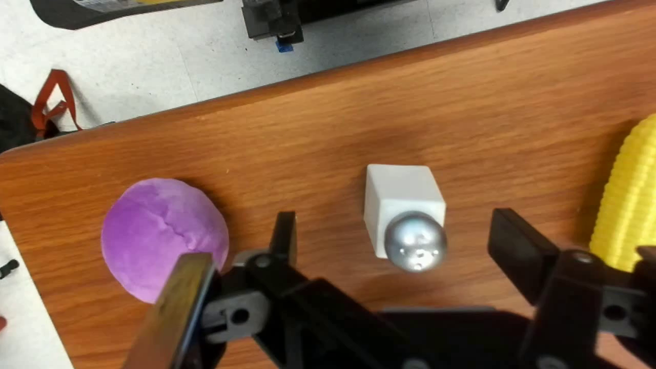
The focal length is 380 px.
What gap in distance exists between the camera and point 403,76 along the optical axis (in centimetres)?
20.3

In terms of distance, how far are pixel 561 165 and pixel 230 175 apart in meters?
0.19

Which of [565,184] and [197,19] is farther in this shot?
[197,19]

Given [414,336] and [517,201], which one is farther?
[517,201]

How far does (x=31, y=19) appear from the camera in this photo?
0.89 metres

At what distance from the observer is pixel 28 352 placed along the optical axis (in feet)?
3.96

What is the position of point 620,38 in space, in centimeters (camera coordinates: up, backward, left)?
(7.5, -19.1, -14.8)

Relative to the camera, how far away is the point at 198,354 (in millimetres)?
83

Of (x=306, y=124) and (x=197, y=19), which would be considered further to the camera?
(x=197, y=19)

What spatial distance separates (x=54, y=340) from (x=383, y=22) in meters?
1.35

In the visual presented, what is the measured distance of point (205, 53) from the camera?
34.87 inches

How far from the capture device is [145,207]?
0.19m

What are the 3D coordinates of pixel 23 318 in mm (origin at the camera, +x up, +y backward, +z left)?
(-413, -1168, 946)

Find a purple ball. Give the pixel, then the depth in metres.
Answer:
[162, 239], 0.183 metres

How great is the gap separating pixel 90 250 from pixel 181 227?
0.10 m

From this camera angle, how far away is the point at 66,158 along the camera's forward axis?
0.23m

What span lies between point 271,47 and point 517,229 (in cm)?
83.1

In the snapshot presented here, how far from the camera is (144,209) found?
0.608 feet

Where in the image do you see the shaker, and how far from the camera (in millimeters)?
(406, 190), 172 millimeters

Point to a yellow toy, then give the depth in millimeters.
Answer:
(627,197), 183 millimeters
